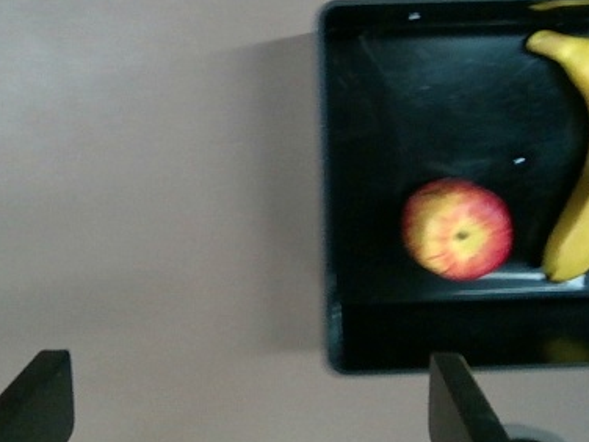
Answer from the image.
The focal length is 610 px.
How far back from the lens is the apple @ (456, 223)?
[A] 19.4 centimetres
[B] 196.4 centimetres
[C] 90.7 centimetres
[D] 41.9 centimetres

D

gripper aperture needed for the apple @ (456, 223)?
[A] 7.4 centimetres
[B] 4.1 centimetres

A

